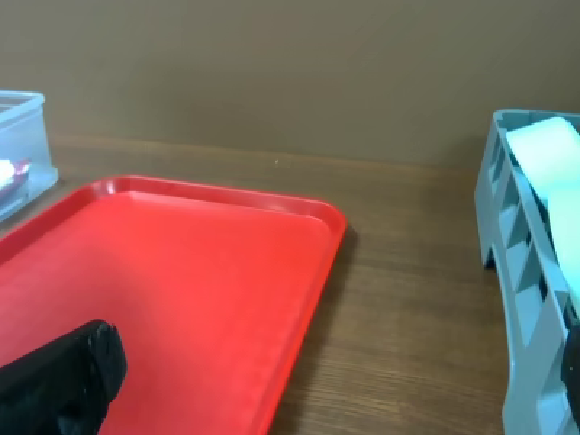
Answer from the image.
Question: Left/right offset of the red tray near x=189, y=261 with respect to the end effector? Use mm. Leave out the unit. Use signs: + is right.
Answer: -138

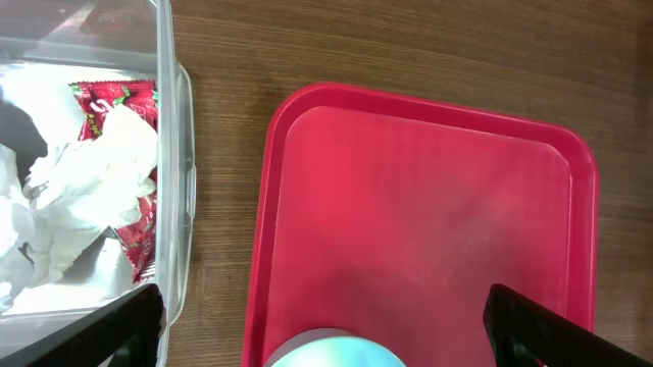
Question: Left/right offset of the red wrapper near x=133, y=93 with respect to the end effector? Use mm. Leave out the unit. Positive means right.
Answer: -121

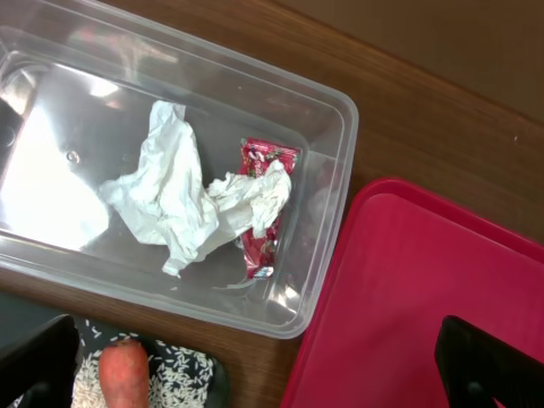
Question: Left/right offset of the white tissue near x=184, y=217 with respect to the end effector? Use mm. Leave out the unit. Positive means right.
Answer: -63

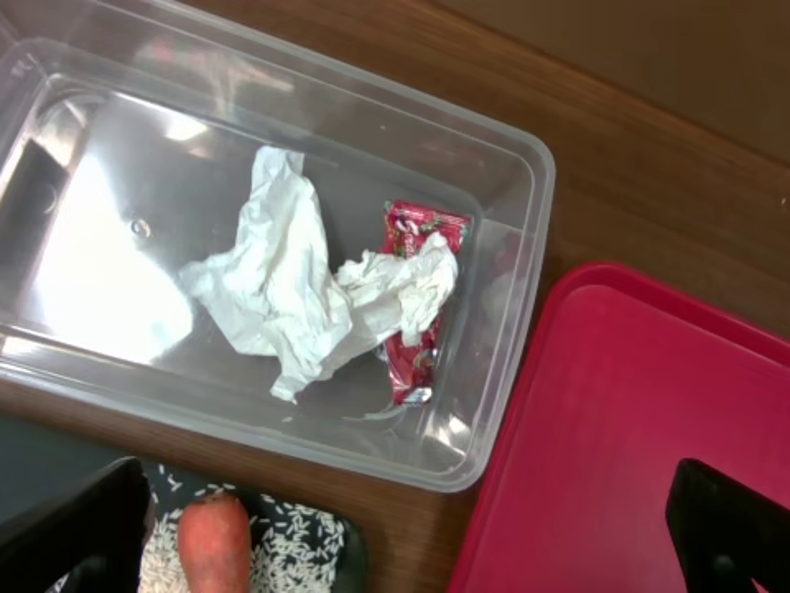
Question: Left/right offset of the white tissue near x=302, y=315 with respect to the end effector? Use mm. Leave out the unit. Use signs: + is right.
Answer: -63

